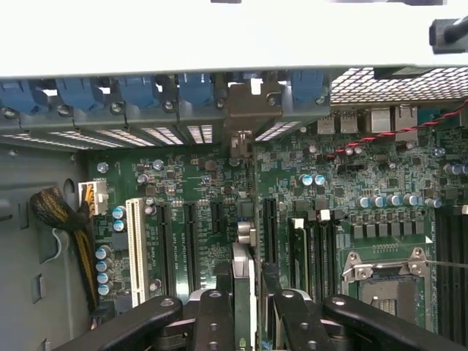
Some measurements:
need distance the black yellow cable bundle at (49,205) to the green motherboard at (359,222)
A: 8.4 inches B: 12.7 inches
A
